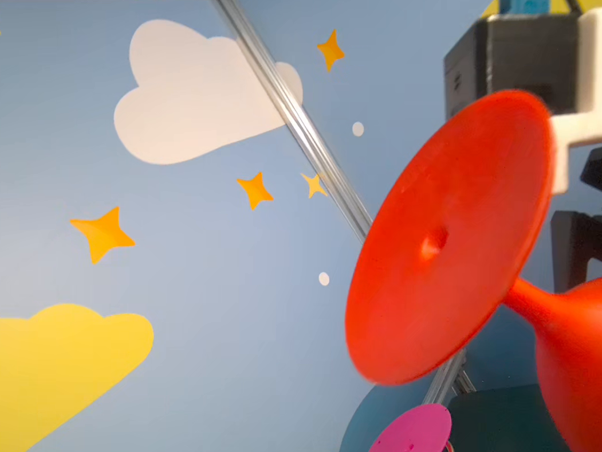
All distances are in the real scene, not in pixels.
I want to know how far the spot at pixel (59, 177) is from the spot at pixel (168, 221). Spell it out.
One hundred twenty-nine millimetres.
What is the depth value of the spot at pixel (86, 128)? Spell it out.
Five hundred seventy-six millimetres.
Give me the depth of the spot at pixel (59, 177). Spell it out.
Five hundred thirty-three millimetres.
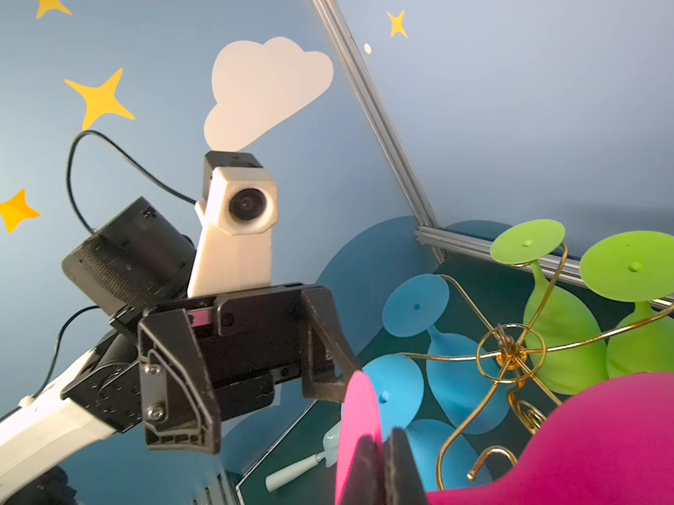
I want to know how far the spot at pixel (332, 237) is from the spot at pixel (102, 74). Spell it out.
Five hundred eight millimetres.
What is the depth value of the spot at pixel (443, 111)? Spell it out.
Six hundred ninety-three millimetres.
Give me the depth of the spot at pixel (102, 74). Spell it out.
Six hundred fifty millimetres.
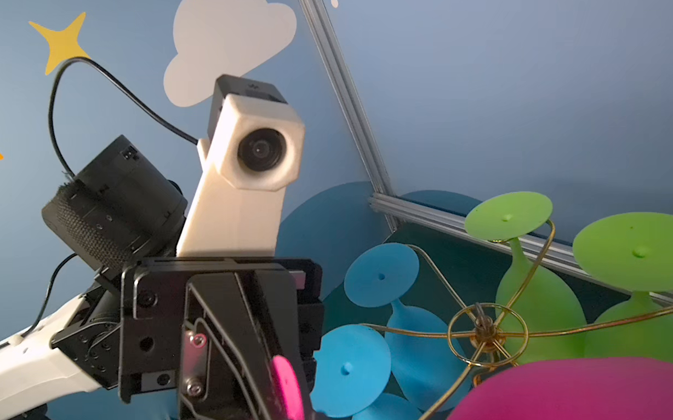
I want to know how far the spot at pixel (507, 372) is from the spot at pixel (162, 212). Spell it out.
One hundred eighty-eight millimetres.
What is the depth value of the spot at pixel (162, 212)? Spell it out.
Two hundred eleven millimetres.
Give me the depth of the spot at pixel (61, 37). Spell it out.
Five hundred sixty-six millimetres.
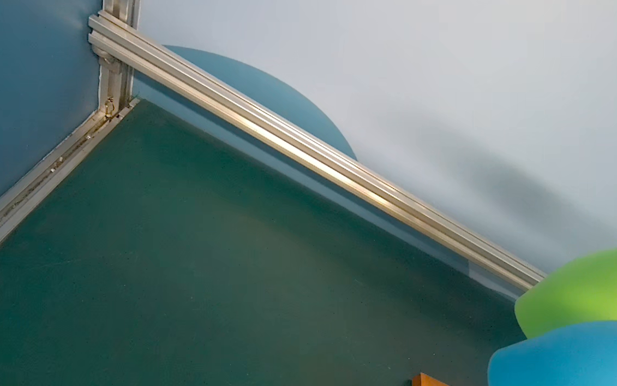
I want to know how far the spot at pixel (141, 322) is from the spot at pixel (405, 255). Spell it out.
Four hundred nine millimetres.
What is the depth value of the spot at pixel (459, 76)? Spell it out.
Four hundred eighty-seven millimetres.
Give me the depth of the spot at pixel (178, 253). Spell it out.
Four hundred five millimetres.
